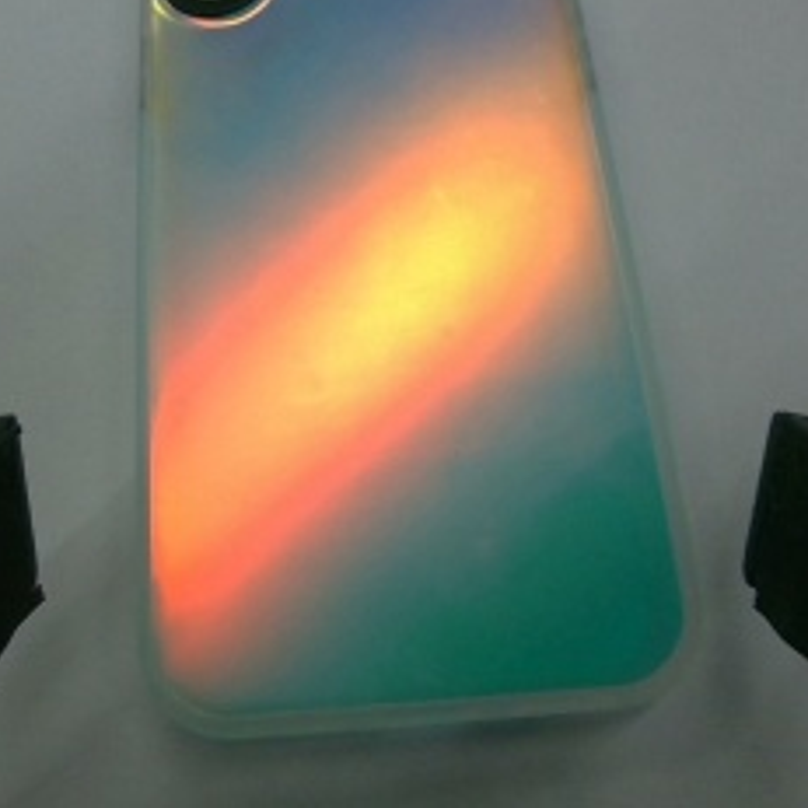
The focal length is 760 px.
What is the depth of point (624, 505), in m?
0.115
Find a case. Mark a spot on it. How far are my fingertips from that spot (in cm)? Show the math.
Where the fingertips would meet: pixel (393, 439), depth ≈ 11.4 cm
Case: pixel (410, 351), depth ≈ 12.4 cm
Ahead = object depth - fingertip depth = 12.4 - 11.4 = 1.0 cm
Right of the fingertips ≈ 0.4 cm
Down from the fingertips ≈ -1.4 cm
Distance = sqrt(ahead^2 + right^2 + down^2) = sqrt(1.0^2 + 0.4^2 + (-1.4)^2) = 1.8 cm
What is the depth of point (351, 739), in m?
0.108
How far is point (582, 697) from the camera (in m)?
0.108
